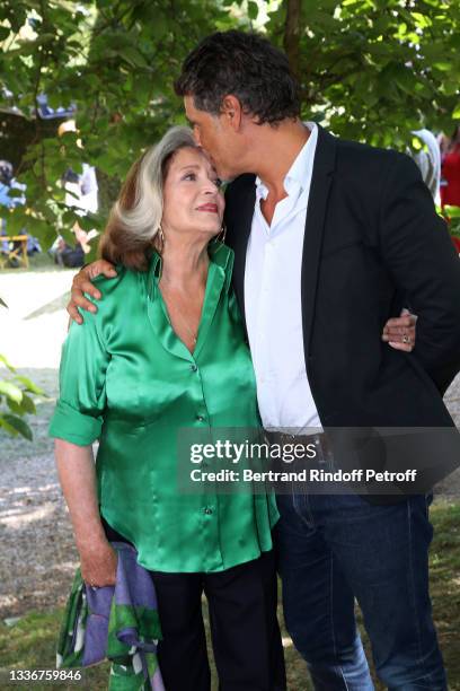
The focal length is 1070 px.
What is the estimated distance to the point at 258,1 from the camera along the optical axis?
594 centimetres

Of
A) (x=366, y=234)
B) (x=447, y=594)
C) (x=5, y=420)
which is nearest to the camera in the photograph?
(x=366, y=234)

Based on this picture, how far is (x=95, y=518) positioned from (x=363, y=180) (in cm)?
114

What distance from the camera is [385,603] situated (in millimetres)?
2779

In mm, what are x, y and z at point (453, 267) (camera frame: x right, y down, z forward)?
(538, -188, 2582)

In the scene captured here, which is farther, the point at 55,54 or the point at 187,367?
the point at 55,54

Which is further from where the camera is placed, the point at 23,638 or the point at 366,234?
the point at 23,638

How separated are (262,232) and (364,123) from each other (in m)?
2.18

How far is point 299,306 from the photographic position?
2.71 metres

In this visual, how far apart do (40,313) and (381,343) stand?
1395cm

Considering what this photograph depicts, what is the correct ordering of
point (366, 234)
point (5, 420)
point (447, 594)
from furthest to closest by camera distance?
point (447, 594), point (5, 420), point (366, 234)

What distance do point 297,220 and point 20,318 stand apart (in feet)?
44.3

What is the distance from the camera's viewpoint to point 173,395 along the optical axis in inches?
111

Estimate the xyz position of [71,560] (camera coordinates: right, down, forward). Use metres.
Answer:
(-0.96, 1.30, 6.51)

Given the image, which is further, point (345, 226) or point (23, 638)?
point (23, 638)

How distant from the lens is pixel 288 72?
2809mm

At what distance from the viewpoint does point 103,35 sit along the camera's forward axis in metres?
4.54

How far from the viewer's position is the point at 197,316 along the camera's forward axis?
2945 millimetres

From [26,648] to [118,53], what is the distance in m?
2.68

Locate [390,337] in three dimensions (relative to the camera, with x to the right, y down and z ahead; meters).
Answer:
(0.40, -0.02, 2.69)

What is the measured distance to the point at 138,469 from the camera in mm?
2906

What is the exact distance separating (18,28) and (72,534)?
3606mm

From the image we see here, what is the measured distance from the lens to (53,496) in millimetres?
7949
